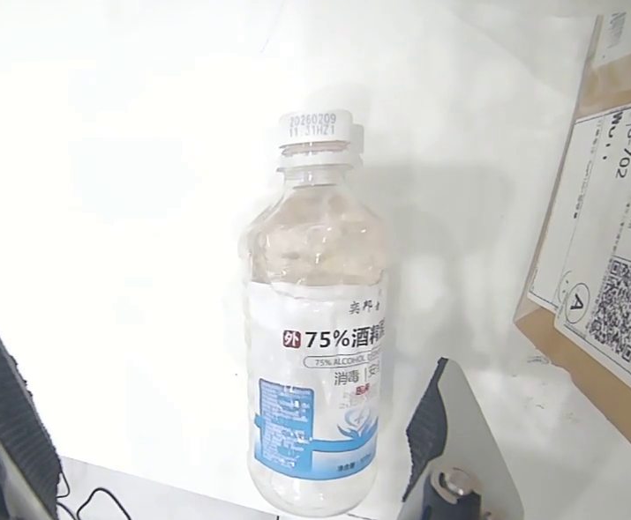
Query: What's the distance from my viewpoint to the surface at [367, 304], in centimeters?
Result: From where the picture was taken, the surface at [367, 304] is about 17.5 cm away.
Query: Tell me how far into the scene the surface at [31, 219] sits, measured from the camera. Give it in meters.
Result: The surface at [31, 219] lies at roughly 0.231 m from the camera.
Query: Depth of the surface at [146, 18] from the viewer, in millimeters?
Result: Along the camera's viewing axis, the surface at [146, 18] is 208 mm out.
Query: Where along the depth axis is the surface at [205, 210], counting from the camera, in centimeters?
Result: The depth of the surface at [205, 210] is 22.4 cm.
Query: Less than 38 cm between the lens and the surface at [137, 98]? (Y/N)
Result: Y
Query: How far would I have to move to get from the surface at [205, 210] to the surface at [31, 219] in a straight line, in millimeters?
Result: The segment joining the surface at [205, 210] and the surface at [31, 219] has a length of 111 mm.
